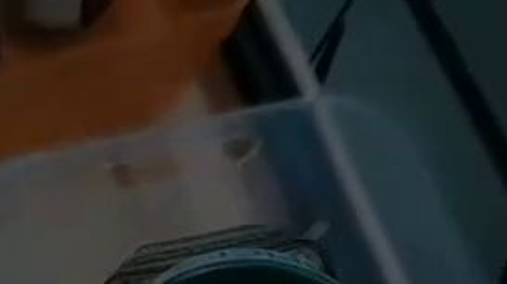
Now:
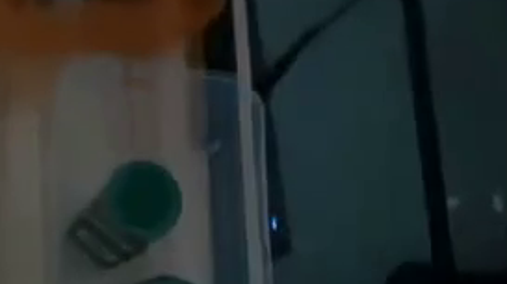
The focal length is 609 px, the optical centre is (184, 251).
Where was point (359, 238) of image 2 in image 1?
[447, 251]
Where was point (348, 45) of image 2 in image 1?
[355, 46]
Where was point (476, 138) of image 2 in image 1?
out of view
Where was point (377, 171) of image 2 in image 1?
[439, 169]
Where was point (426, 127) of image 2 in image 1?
[473, 102]
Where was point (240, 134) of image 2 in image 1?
[354, 203]
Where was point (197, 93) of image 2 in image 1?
[244, 155]
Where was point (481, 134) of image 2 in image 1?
out of view
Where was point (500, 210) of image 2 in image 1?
out of view
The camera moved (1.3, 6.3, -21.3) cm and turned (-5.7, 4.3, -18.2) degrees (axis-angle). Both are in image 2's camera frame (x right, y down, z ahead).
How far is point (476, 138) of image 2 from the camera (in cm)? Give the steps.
Same point in image 1: out of view, so can't triangulate
Depth ≈ 171.7 cm
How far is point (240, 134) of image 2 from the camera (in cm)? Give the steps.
Same point in image 1: (354, 203)
Lens distortion: small
Corrected for the turn = (354, 203) rotated by (5.7, -4.3, 18.2) degrees = (323, 192)
Disparity in x = 323 - 240 = 83 px
Pixels from centre = 323 - 184 = 139 px
Depth = (focal length · move right - pixels from centre · move ahead) / disparity = (609 · 1.3 - 139 · (-21.3)) / 83 = (791.7 - (-2960.7)) / 83 = 3752.4 / 83 = 45.2 cm
